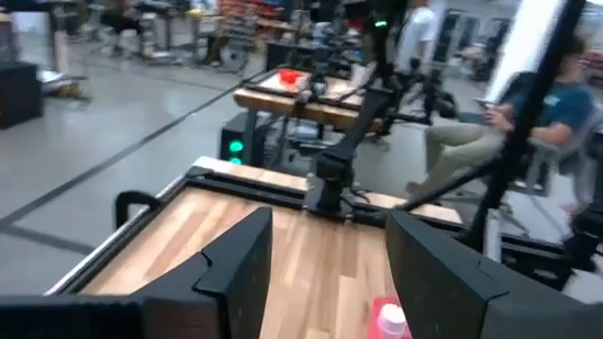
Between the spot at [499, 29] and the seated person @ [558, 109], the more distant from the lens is the spot at [499, 29].
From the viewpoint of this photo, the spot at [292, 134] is 310 centimetres away.
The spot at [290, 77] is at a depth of 227 centimetres.
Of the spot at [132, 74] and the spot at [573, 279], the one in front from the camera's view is the spot at [573, 279].
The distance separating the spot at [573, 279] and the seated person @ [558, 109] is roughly 185 centimetres.
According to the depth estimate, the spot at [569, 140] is 225 centimetres from the camera.
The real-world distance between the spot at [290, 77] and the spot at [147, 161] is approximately 138 centimetres.
